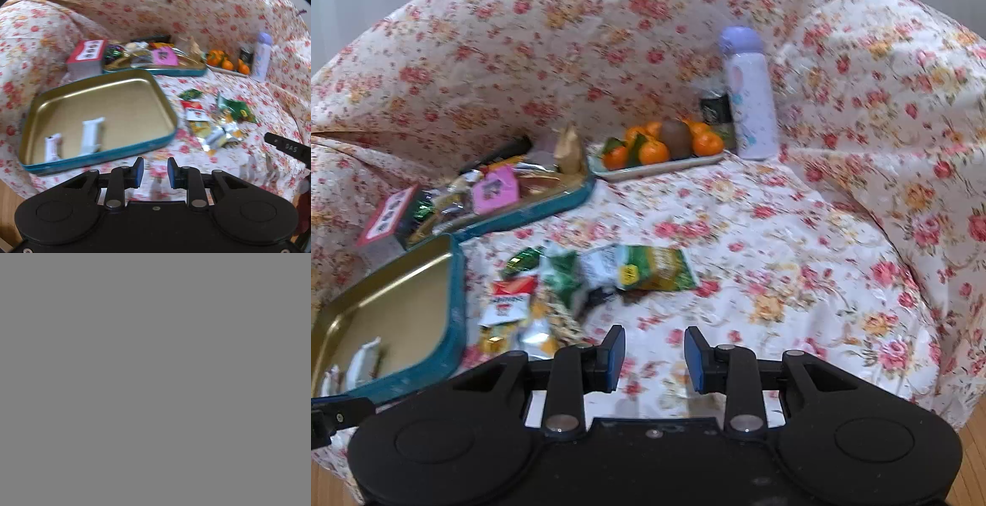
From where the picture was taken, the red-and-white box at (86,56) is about 323 mm away.
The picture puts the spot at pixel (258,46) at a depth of 366 mm.
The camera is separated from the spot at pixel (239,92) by 367 mm.
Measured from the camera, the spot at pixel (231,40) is 434 mm away.
